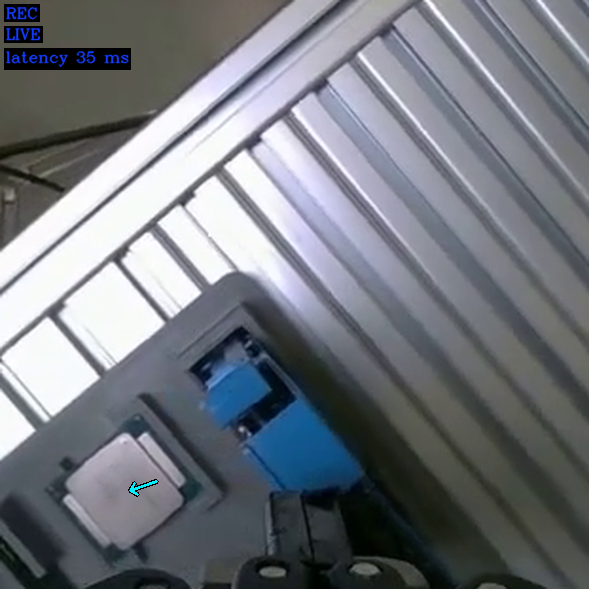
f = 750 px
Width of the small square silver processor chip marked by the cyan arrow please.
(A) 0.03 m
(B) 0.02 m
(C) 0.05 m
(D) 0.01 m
(C) 0.05 m
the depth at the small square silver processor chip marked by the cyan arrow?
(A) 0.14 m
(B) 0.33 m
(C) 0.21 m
(B) 0.33 m
